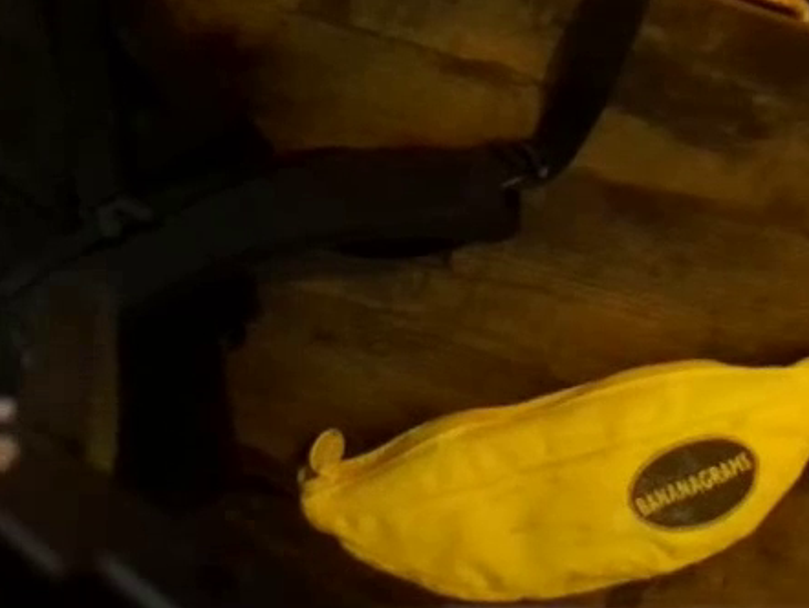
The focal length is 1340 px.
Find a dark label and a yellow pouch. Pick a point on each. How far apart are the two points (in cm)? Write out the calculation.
Dark label: at (692, 484), depth ≈ 50.8 cm
Yellow pouch: at (562, 493), depth ≈ 51.5 cm
Difference across the image ≈ 4.7 cm
Depth difference = 51.5 - 50.8 = 0.7 cm
Distance = sqrt(difference across the image^2 + depth difference^2) = sqrt(4.7^2 + 0.7^2) = 4.8 cm
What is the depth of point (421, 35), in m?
0.518
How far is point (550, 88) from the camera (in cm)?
52.0
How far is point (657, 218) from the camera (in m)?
0.535
